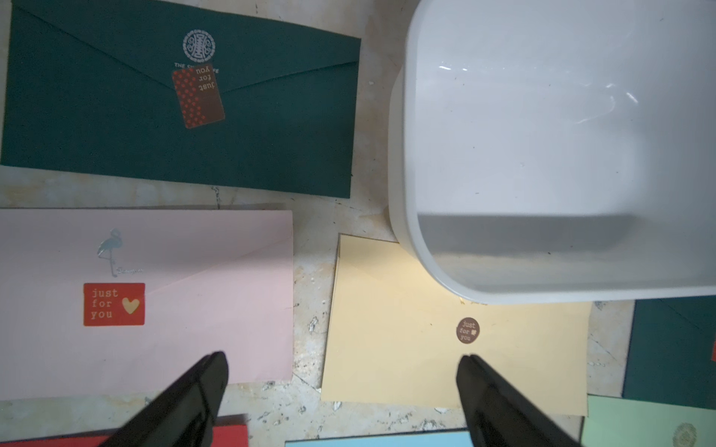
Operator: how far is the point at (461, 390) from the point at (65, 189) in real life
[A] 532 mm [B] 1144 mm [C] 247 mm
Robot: [C]
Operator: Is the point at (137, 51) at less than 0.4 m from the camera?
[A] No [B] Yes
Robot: [B]
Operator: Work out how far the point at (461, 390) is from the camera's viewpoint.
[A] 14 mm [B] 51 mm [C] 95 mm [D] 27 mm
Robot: [C]
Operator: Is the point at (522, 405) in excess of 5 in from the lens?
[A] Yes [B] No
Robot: [B]
